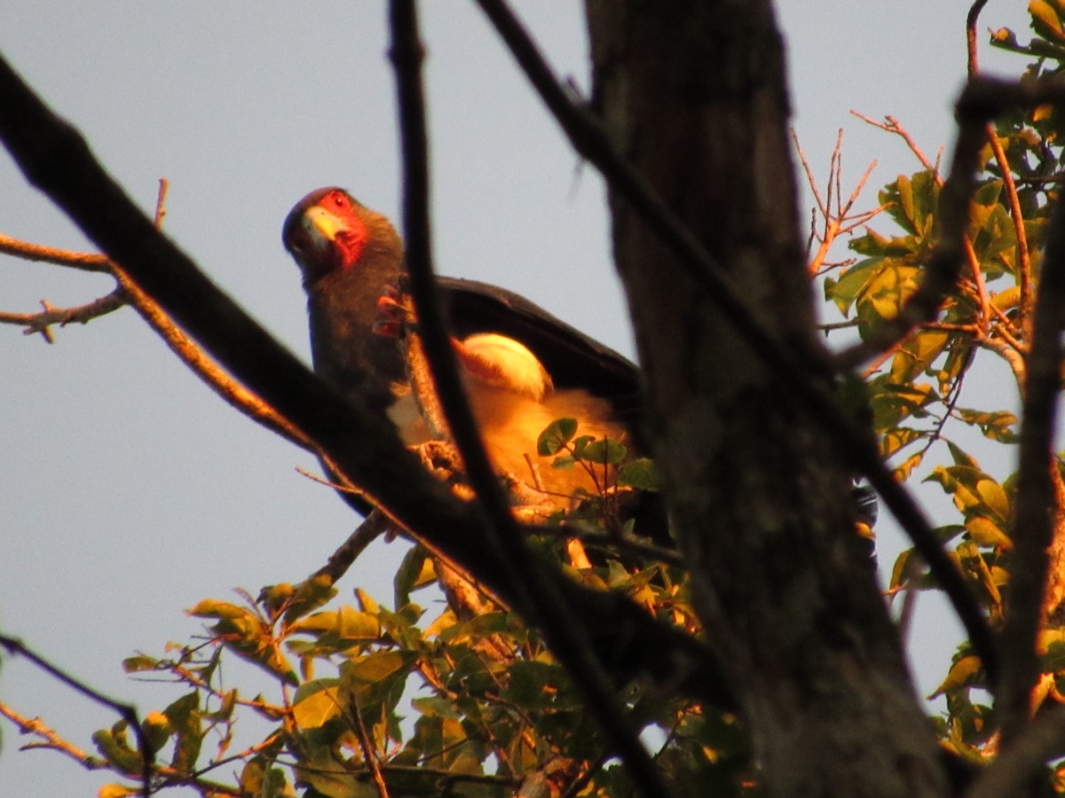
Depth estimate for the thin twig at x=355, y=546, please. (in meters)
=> 1.543 meters
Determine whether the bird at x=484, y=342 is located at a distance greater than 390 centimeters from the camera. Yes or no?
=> no
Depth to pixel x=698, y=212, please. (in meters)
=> 0.846 meters
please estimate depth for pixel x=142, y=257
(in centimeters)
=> 84.7 centimeters
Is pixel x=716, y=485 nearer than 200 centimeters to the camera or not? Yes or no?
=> yes
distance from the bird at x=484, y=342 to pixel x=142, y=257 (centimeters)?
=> 108.9 centimeters
